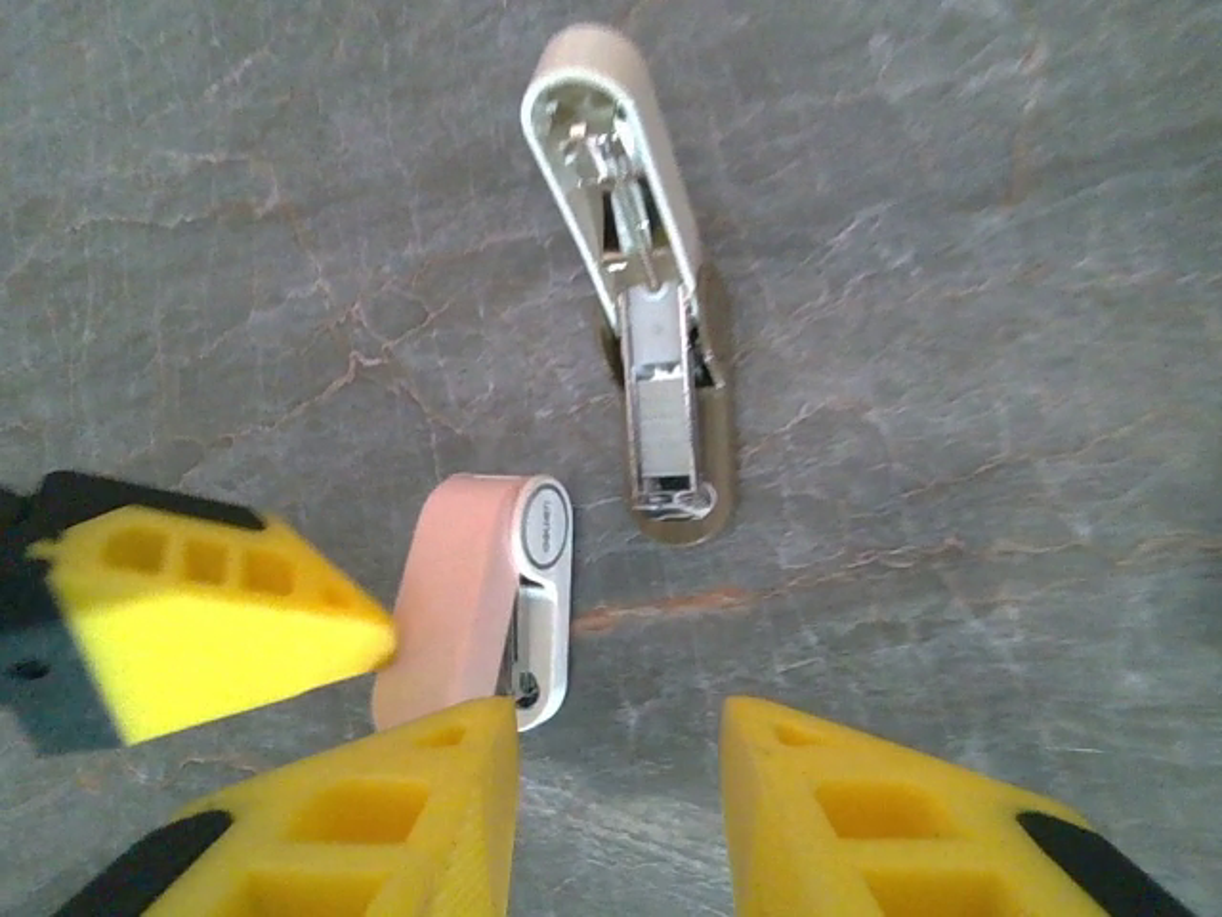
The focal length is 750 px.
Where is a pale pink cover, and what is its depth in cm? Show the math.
Pixel: (461, 577)
Edges: (400, 591), (508, 616)
Apparent span = sqrt((508 - 400)**2 + (616 - 591)**2) = 111 px
Real span ~ 2.6 cm
Depth = focal length * real span / apparent span = 750 * 2.6 / 111 = 17.6 cm
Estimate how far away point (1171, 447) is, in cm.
15.3
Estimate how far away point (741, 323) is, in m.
0.186
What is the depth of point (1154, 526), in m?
0.153
